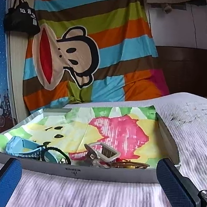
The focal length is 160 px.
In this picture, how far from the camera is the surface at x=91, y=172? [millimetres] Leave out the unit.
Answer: 216
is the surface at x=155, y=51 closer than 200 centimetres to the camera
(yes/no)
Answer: Yes
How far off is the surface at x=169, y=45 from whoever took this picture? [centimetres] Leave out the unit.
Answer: 152.4
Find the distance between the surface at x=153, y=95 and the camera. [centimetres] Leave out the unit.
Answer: 122.6
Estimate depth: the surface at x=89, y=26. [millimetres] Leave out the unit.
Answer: 1536
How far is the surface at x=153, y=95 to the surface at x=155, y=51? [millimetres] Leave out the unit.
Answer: 542
